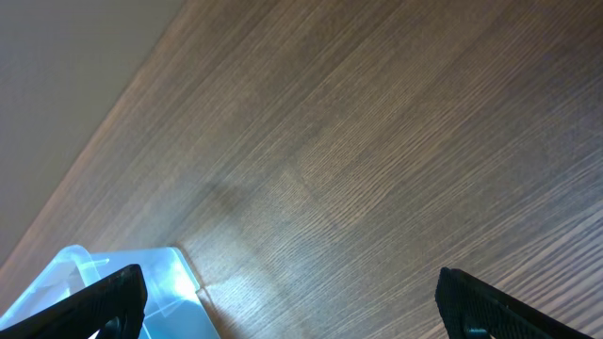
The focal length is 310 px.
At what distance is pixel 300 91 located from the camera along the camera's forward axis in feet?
1.185

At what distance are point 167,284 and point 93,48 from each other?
0.337 meters

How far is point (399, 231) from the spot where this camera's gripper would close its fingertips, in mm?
236

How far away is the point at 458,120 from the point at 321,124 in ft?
0.456

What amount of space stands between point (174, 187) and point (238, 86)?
0.167 meters

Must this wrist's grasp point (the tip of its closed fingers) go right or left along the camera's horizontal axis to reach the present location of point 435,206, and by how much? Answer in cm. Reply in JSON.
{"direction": "right", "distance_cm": 13.3}

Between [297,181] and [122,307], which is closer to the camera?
[122,307]

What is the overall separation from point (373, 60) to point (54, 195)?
572 mm

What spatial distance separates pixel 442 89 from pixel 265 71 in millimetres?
206

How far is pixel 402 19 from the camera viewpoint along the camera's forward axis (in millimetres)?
321

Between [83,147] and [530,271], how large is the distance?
0.625 meters

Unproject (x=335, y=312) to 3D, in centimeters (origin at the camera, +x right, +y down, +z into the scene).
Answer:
(4.0, 15.3, 32.4)

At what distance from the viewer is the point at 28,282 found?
538 millimetres

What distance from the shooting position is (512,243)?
26.9 cm

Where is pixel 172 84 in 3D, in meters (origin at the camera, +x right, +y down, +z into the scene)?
(-0.182, -0.122, 0.441)

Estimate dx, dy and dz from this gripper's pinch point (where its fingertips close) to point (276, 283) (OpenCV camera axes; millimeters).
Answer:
(-26, 99, 259)

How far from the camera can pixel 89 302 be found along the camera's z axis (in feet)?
0.226

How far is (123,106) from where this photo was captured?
1.565 ft

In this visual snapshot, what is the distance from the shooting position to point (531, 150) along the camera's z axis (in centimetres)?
26.8

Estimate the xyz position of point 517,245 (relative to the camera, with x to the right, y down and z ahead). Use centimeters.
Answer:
(19.3, 6.8, 26.7)

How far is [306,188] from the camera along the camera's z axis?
34.8 cm

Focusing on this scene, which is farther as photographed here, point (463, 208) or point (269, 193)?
point (269, 193)

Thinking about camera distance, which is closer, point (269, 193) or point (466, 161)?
point (466, 161)

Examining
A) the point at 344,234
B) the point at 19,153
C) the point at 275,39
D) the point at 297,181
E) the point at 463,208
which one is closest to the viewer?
the point at 463,208

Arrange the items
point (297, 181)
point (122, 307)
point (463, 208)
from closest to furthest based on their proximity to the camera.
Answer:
point (122, 307) → point (463, 208) → point (297, 181)

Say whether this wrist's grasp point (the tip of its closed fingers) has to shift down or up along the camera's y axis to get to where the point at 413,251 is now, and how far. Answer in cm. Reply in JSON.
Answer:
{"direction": "down", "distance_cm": 4.8}

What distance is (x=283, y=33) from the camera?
14.83 inches
